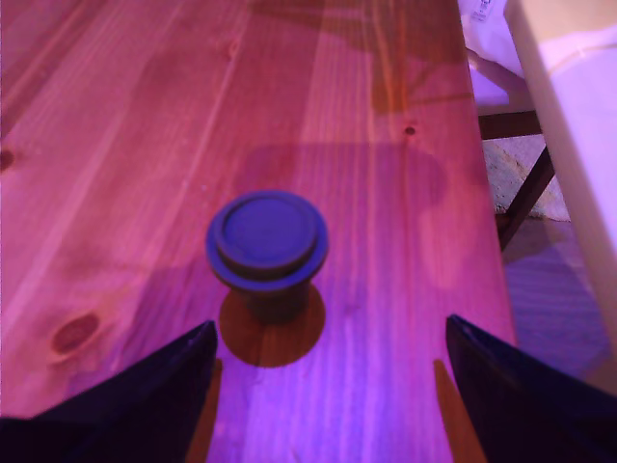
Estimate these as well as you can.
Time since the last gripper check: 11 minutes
What's the camera-distance offset of the point at <115, 60> beyond the point @ <115, 173> in meters? Round it. Number only. 0.05
What's the depth of the dark capsule @ <267, 249> in this frame in meters? Round it. Number only. 0.12
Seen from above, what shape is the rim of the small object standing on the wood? Round
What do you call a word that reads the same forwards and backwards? A palindrome
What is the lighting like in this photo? The scene has a strong pink and purple tint, with soft shadows on the wood.
Tell me which of the point at <75, 117> and the point at <116, 42> is more distant from the lens. point at <116, 42>
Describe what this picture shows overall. A small dark object with a wide rim stands on a wooden surface with visible grain and knots. Two dark gripper fingers reach in from the lower corners. Along the right side there is a pale object and a glimpse of the floor.
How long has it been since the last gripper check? 11 minutes
What is the depth value of the point at <463, 335> in meters? Round it. Number only. 0.11
